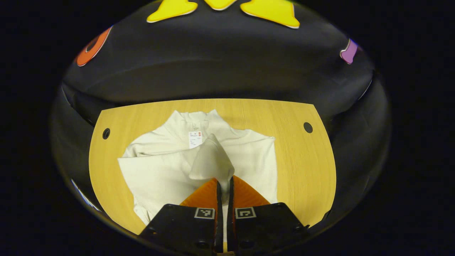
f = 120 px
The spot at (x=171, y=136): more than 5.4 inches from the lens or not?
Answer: yes
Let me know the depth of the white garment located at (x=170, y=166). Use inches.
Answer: 10.0 inches
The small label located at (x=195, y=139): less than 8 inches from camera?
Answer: no
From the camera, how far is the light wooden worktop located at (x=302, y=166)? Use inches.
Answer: 11.2 inches
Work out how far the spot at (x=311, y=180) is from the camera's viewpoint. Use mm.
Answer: 261 millimetres
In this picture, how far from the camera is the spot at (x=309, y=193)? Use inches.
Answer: 9.3 inches
